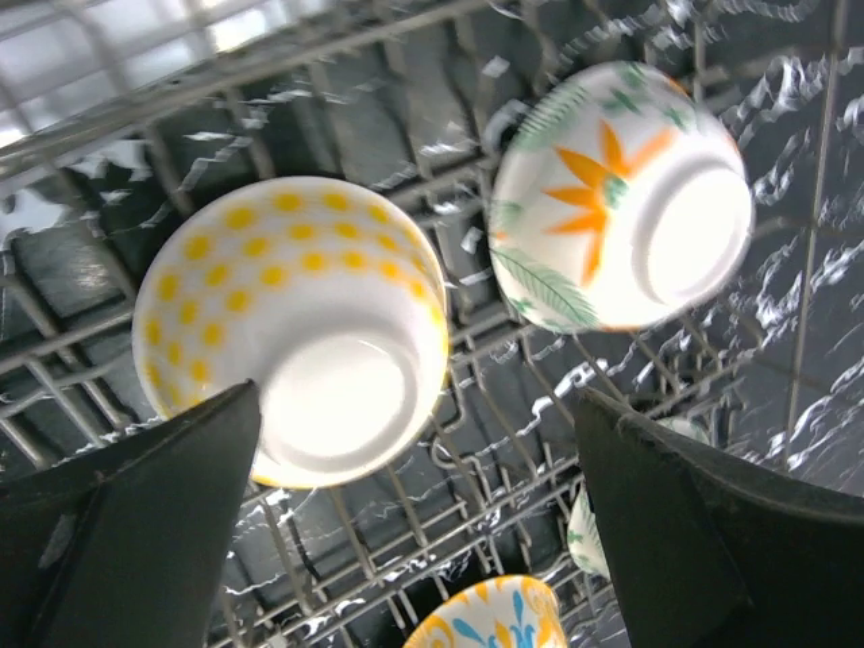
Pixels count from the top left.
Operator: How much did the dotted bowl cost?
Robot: I can't tell its price from a photo.
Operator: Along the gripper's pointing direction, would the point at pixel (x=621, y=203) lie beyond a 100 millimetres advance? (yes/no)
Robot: no
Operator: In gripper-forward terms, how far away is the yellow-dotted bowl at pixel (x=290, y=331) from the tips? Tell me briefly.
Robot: 17 millimetres more.
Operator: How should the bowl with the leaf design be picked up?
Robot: Grip it gently by its sides and lift it straight off the rack, since it may be breakable.
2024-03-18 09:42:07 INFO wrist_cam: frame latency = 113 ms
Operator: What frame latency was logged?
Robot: 113 ms
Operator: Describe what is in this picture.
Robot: Several patterned bowls or cups sit on a metal wire rack over a dark, white-veined surface, with two dark gripper fingers reaching in from the lower edges.
